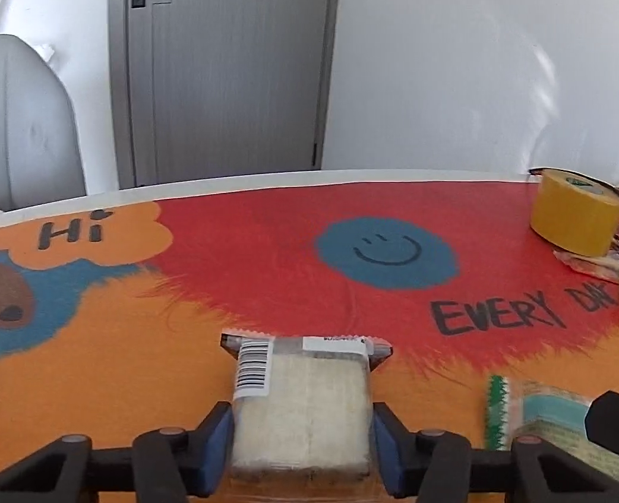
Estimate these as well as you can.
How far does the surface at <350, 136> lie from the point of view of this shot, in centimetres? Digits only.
162.4
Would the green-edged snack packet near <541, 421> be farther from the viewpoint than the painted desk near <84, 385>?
no
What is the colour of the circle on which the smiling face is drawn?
The circle bearing the smiling face is blue.
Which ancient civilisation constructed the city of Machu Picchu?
Machu Picchu was constructed by the Inca civilisation in the fifteenth century.
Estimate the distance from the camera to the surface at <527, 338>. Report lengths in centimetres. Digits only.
22.3
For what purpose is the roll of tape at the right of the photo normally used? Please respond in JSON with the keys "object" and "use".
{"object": "roll of tape", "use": "sticking, sealing or binding items together"}
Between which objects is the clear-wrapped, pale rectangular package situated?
The package is situated between the two jaws of the gripper.
